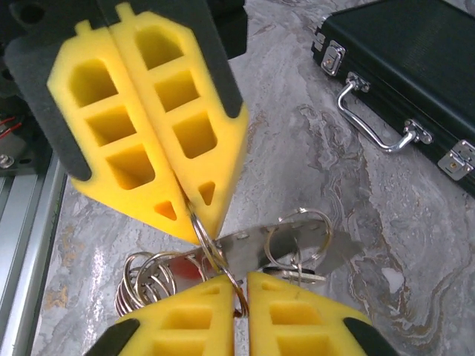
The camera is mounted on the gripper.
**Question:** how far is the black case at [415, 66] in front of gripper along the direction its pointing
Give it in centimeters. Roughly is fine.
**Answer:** 28 centimeters

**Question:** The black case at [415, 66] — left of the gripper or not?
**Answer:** No

